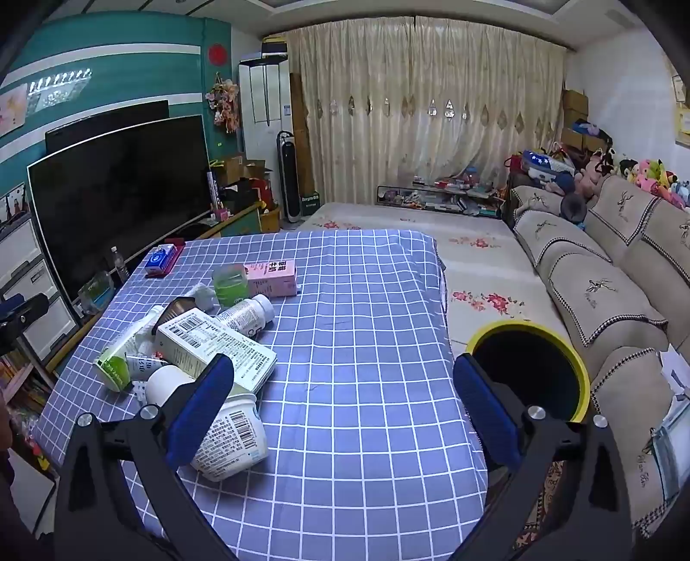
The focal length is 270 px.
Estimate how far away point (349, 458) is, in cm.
20.1
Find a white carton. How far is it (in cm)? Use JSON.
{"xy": [192, 338], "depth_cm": 22.3}
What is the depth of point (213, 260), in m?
0.52
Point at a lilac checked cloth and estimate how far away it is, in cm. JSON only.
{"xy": [374, 468], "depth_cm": 19.1}
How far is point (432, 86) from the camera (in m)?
2.02
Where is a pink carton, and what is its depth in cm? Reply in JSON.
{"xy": [276, 277], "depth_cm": 39.3}
